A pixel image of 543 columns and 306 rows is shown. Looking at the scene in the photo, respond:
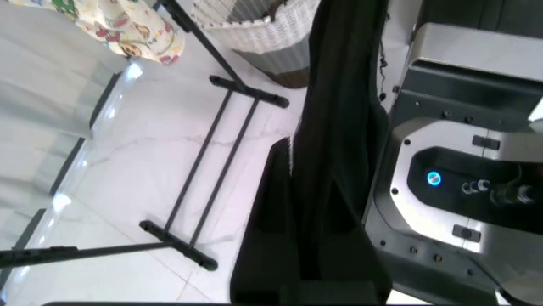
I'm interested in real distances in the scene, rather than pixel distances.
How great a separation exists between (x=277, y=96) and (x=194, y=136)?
425 millimetres

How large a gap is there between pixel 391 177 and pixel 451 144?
77 mm

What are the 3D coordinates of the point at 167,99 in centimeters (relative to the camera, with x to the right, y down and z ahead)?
(-51.5, -27.6, 135.7)

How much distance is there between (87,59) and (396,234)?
5.169 feet

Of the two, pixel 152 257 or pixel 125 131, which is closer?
pixel 152 257

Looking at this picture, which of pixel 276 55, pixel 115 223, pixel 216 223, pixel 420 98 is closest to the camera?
pixel 420 98

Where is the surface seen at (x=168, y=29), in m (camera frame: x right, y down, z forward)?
(-0.220, -0.271, 0.583)

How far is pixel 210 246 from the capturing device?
110.8 cm

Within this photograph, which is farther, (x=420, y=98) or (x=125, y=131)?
(x=125, y=131)

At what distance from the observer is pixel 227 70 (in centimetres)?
105.0

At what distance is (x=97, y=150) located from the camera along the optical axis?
140.8 centimetres

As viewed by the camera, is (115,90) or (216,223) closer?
(216,223)

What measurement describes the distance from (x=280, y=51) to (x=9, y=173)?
53.27 inches

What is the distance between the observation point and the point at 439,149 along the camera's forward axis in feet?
1.013

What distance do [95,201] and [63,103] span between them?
508 millimetres

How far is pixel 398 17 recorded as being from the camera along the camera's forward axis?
3.560 feet

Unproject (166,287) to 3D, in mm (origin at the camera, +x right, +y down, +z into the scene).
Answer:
(-429, 543, 1118)

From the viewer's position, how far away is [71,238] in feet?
4.344

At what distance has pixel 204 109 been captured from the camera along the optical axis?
1.280 m

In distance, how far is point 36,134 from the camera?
4.182ft

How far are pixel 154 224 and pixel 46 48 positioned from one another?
91.1 centimetres

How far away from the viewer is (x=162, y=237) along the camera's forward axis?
1153mm

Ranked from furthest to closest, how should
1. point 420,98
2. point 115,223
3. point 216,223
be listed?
1. point 115,223
2. point 216,223
3. point 420,98
